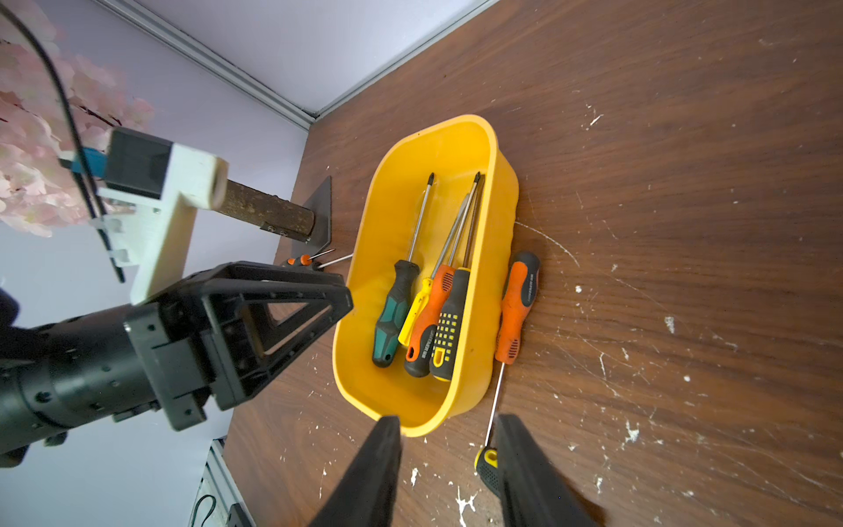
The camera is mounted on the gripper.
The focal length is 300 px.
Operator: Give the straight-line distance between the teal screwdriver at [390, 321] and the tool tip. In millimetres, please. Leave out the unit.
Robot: 223
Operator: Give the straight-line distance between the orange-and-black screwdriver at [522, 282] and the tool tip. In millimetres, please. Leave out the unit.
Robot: 157
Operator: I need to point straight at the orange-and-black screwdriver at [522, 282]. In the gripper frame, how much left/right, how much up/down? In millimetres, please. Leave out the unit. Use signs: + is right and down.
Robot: (67, 27)
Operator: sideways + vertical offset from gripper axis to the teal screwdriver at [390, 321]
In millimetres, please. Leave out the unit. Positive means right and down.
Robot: (-48, 101)
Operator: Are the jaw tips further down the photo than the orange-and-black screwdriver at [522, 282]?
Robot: yes
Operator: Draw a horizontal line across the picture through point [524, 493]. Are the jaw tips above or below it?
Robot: above
